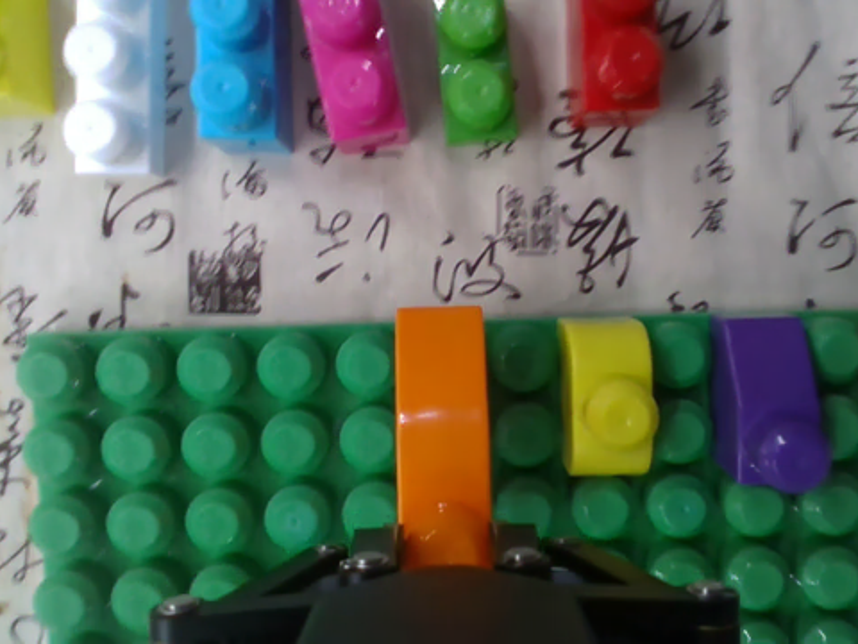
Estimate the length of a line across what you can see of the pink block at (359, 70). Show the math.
Real size ~ 2.9 cm
Edge pixels: (318, 80), (391, 63)
Size in the image = sqrt((391 - 318)**2 + (80 - 63)**2) = 75 px
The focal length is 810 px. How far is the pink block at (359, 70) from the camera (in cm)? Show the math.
Depth = focal length * real size / size in the image = 810 * 2.9 / 75 = 31.3 cm
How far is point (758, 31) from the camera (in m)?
0.37
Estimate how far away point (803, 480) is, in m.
0.30
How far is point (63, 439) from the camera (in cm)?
32.4
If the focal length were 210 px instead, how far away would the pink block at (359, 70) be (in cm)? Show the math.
Depth = focal length * real size / size in the image = 210 * 2.9 / 75 = 8.1 cm
